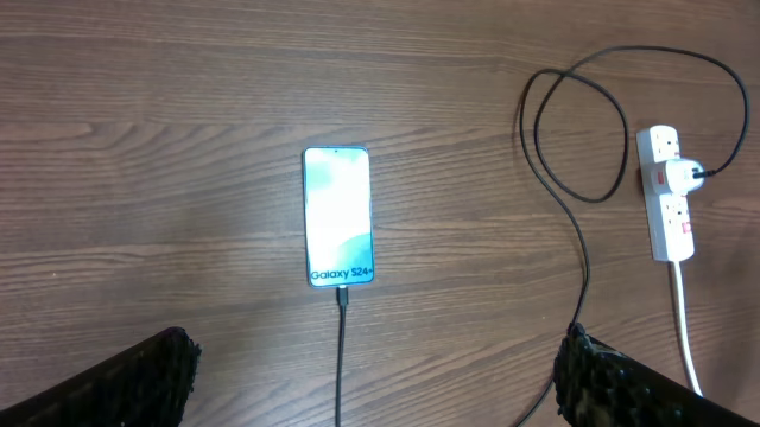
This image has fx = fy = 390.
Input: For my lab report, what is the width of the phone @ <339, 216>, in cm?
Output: 7.9 cm
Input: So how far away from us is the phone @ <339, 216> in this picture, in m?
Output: 0.444 m
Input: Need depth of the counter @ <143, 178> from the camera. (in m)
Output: 0.392 m
